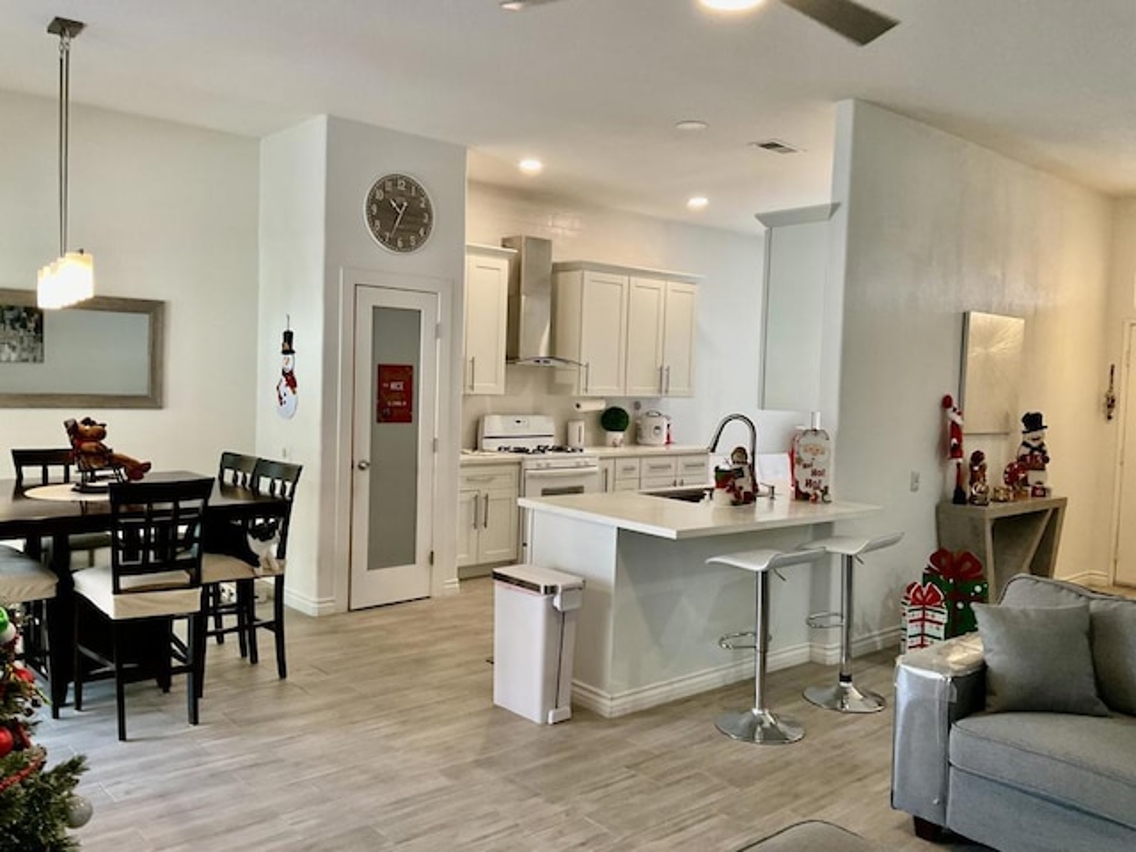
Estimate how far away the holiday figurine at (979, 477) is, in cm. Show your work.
Endpoints: (978, 450), (978, 505)
Actual size ≈ 32.9 cm
Size in pixels = 505 − 450 = 55 px
Focal length ≈ 920 px
Depth = focal length × actual size / size in pixels = 920 × 32.9 / 55 = 550.3 cm
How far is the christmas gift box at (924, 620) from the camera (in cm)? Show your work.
Endpoints: (920, 582), (920, 648)
Actual size ≈ 32.8 cm
Size in pixels = 648 − 582 = 66 px
Depth = focal length × actual size / size in pixels = 920 × 32.8 / 66 = 457.2 cm
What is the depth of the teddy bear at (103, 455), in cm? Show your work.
Endpoints: (65, 420), (136, 480)
Actual size ≈ 42.2 cm
Size in pixels = √((136 − 65)² + (480 − 420)²) = 93 px
Depth = focal length × actual size / size in pixels = 920 × 42.2 / 93 = 417.5 cm
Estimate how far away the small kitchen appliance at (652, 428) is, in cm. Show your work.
Endpoints: (654, 410), (654, 446)
Actual size ≈ 30.8 cm
Size in pixels = 446 − 410 = 36 px
Depth = focal length × actual size / size in pixels = 920 × 30.8 / 36 = 787.1 cm
